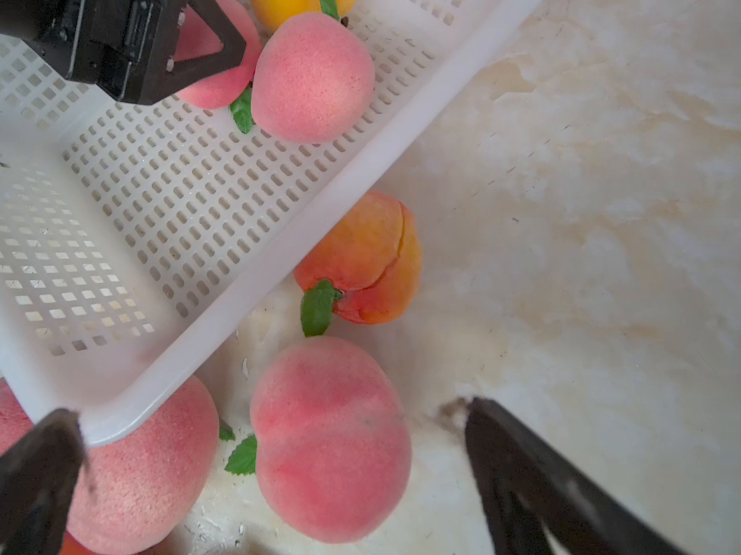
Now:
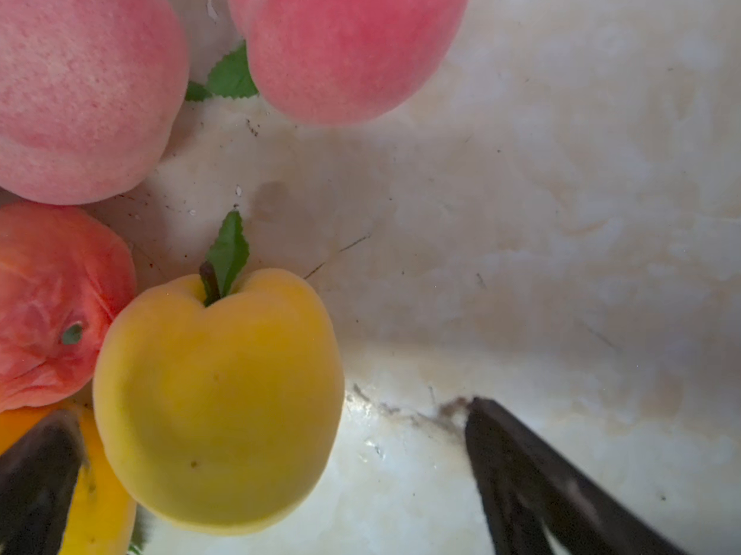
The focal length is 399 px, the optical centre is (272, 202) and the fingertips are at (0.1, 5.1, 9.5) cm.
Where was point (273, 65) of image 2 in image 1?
[267, 496]
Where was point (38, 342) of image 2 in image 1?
out of view
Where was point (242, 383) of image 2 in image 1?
out of view
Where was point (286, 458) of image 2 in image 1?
out of view
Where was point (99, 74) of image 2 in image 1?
[153, 504]
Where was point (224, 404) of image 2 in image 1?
out of view
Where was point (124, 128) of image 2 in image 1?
[160, 529]
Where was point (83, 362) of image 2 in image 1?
out of view
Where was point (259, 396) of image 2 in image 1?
out of view
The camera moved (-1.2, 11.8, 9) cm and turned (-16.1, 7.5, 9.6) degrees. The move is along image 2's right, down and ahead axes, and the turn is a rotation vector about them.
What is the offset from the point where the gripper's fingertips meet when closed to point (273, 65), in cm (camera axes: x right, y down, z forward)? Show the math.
Match in image 1: (267, 496)
Lens distortion: small, but non-square pixels can throw off triangulation
Depth: about 13.0 cm
Right of the camera: about 0.0 cm
Down from the camera: about -4.2 cm
Offset = (right, down, depth) - fingertips = (0.0, -4.2, 13.0) - (0.1, 5.1, 9.5) = (-0.1, -9.3, 3.5) cm
Would closing now pinch that exact spot? no
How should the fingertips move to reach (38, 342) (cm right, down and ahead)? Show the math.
Match in image 1: out of view, so can't triangulate
Depth: about 12.5 cm
Right of the camera: about -7.4 cm
Down from the camera: about 4.1 cm
Offset = (right, down, depth) - fingertips = (-7.4, 4.1, 12.5) - (0.1, 5.1, 9.5) = (-7.5, -1.0, 3.0) cm
Would closing now pinch that exact spot? no
